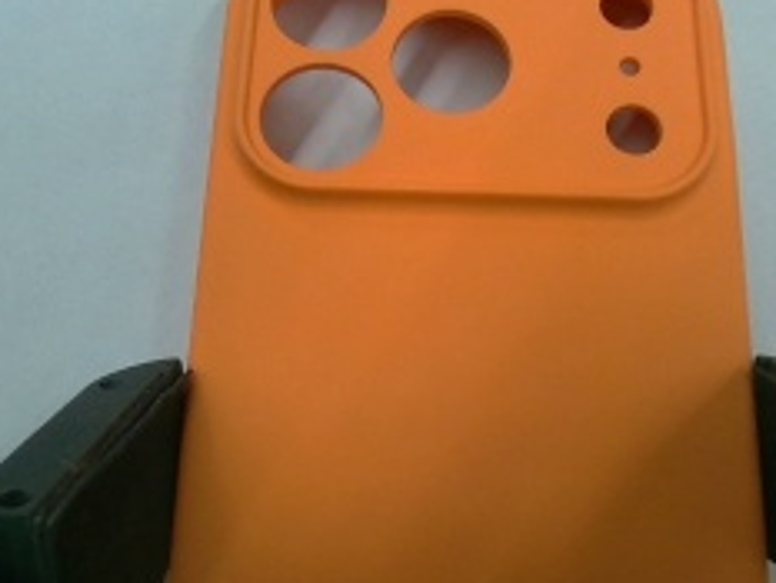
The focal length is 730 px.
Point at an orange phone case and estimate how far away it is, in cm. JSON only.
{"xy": [471, 578], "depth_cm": 8.1}
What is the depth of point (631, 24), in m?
0.100
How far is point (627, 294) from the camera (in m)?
0.088
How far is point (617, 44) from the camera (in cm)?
9.4
